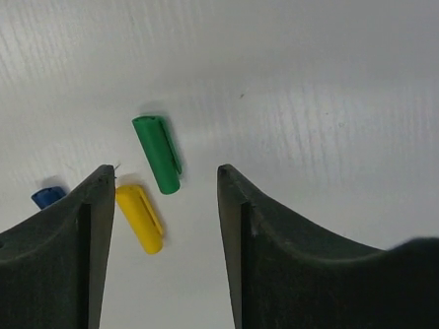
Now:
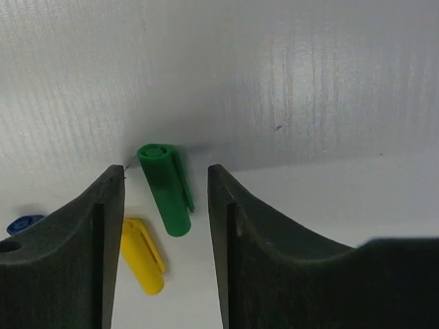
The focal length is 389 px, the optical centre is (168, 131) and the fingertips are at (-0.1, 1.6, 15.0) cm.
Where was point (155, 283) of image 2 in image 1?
[154, 243]
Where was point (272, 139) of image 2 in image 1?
[238, 104]
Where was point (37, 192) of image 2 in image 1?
[55, 167]
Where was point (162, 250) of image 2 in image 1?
[159, 214]
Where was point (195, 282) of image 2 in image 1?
[193, 244]
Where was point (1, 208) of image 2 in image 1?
[26, 182]
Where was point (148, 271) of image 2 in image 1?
[147, 232]
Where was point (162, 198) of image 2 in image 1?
[154, 159]
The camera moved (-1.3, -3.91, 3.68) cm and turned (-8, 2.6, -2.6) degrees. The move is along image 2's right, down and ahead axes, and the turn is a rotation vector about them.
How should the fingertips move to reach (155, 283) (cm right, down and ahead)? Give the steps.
In image 1: (154, 243)
Lens distortion: small
Corrected for the turn = (154, 243) rotated by (8, -2.6, 2.6) degrees = (133, 185)
Parallax in y = 185 - 283 = -98 px
Pixels from centre = 185 - 131 = 54 px
Depth = (focal length * move down - pixels from centre * move ahead) / parallax = (389 * (-3.91) - 54 * 3.68) / (-98) = (-1520.99 - 198.72) / (-98) = -1719.71 / (-98) = 17.5 cm
Right of the camera = (x - centre x) * depth / focal length = (155 - 168) * 17.5 / 389 = -0.6 cm
Down from the camera = (y - centre y) * depth / focal length = (283 - 131) * 17.5 / 389 = 6.8 cm
From the fingertips = (right, down, depth) - fingertips = (-0.6, 6.8, 17.5) - (-0.1, 1.6, 15.0) = (-0.5, 5.2, 2.5) cm
If I closed now, would that point be between the fingertips? no
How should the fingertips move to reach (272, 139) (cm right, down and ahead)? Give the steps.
In image 1: (238, 104)
Lens distortion: small
Corrected for the turn = (238, 104) rotated by (8, -2.6, 2.6) degrees = (223, 52)
Parallax in y = 52 - 139 = -87 px
Pixels from centre = 52 - 131 = -79 px
Depth = (focal length * move down - pixels from centre * move ahead) / parallax = (389 * (-3.91) - (-79) * 3.68) / (-87) = (-1520.99 - (-290.72)) / (-87) = -1230.27 / (-87) = 14.1 cm
Right of the camera = (x - centre x) * depth / focal length = (272 - 168) * 14.1 / 389 = 3.8 cm
Down from the camera = (y - centre y) * depth / focal length = (139 - 131) * 14.1 / 389 = 0.3 cm
From the fingertips = (right, down, depth) - fingertips = (3.8, 0.3, 14.1) - (-0.1, 1.6, 15.0) = (3.9, -1.3, -0.9) cm
If I closed now, would that point be between the fingertips? maybe
